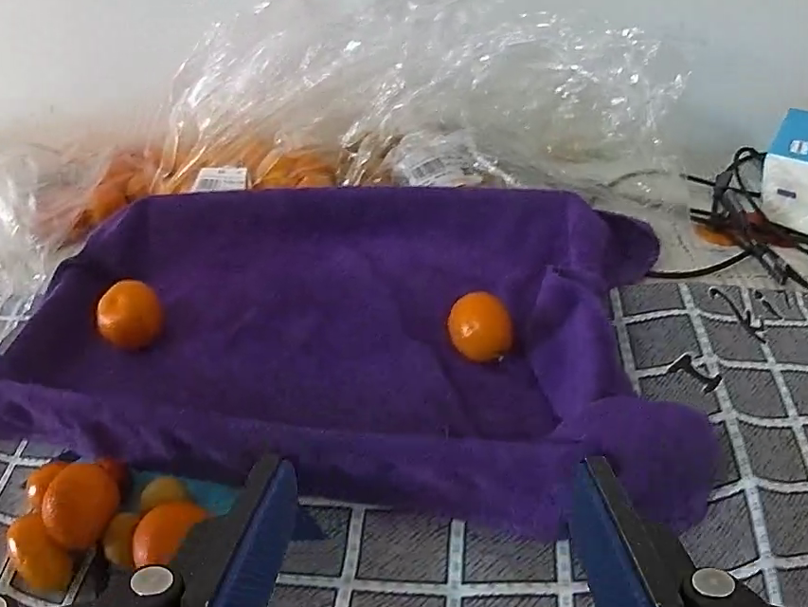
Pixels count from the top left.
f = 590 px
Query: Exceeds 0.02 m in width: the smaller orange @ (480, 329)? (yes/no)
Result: Yes
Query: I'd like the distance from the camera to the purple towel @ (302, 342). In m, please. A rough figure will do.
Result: Looks like 0.32 m.
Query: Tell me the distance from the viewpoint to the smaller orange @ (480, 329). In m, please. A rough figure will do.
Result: 0.28 m.
